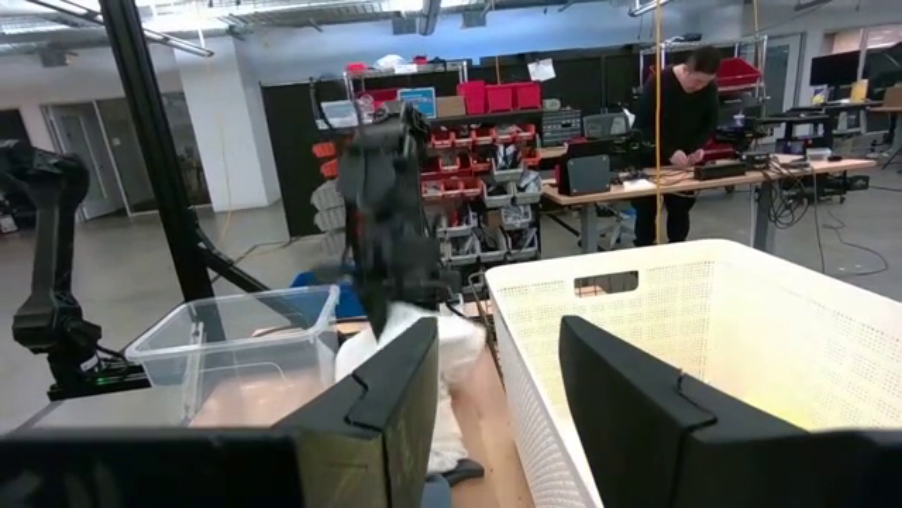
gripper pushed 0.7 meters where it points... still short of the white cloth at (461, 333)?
no
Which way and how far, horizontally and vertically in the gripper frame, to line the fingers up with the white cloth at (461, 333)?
0.002 meters to the left; 0.196 meters down
